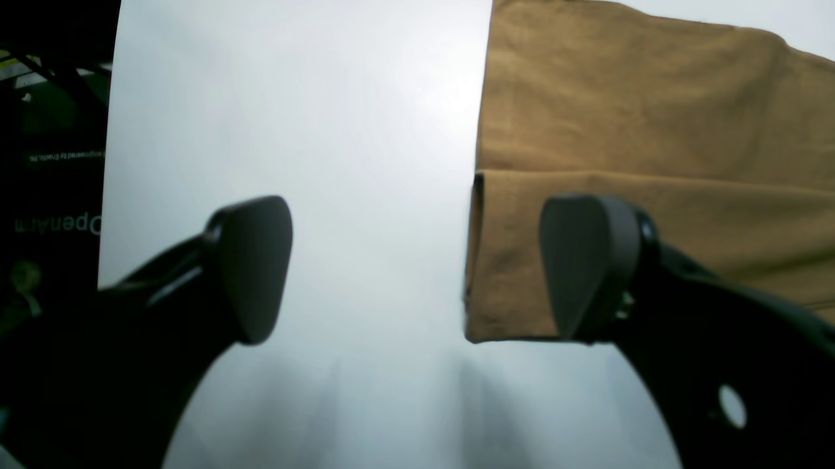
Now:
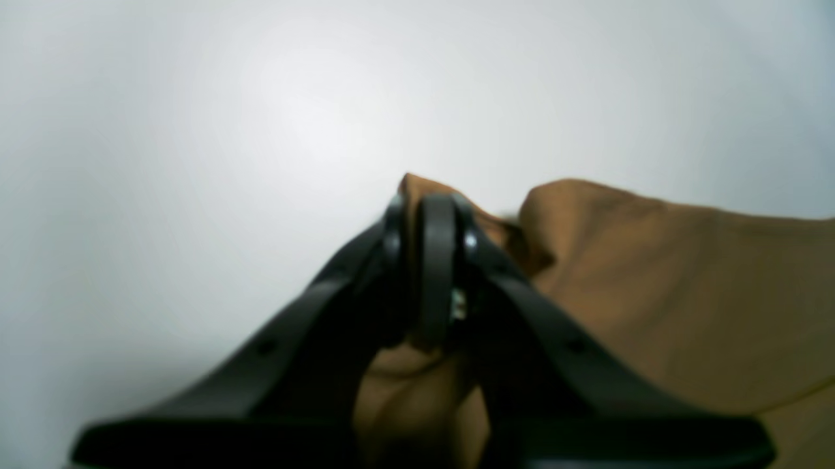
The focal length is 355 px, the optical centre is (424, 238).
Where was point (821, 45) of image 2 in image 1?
out of view
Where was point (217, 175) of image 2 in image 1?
[475, 30]
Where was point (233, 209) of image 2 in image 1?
[481, 44]
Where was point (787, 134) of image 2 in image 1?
out of view
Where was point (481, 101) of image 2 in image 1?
out of view
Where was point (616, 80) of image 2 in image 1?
out of view
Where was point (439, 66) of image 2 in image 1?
out of view
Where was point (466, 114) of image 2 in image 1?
out of view
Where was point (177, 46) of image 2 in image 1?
out of view
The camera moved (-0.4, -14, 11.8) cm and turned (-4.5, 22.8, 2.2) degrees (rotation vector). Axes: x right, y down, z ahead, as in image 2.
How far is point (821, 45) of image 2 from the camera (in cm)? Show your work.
In image 1: out of view, so can't triangulate
Depth ≈ 18.0 cm
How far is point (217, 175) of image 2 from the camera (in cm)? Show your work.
In image 1: (475, 30)
Lens distortion: small
Without the rotation = (475, 30) rotated by (4.5, -22.8, -2.2) degrees = (321, -15)
Disparity in y = -15 - 175 = -190 px
Pixels from centre = -15 - 238 = -253 px
Depth = (focal length * move down - pixels from centre * move ahead) / disparity = (355 * (-14) - (-253) * 11.8) / (-190) = (-4970 - (-2985.4)) / (-190) = -1984.6 / (-190) = 10.4 cm
